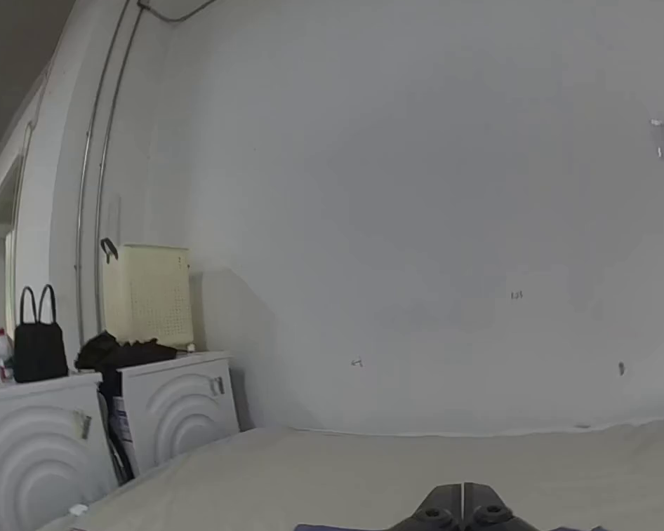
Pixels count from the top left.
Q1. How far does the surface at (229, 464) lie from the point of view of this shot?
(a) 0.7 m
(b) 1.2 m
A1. b

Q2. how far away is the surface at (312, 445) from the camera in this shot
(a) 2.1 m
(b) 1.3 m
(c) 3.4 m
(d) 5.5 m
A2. b

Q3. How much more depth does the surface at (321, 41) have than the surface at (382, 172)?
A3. 0.3 m

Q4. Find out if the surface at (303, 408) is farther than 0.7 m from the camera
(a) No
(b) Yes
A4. b

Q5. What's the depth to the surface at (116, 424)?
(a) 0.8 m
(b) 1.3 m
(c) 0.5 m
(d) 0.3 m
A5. b

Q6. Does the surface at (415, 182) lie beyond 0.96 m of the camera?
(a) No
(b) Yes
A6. b

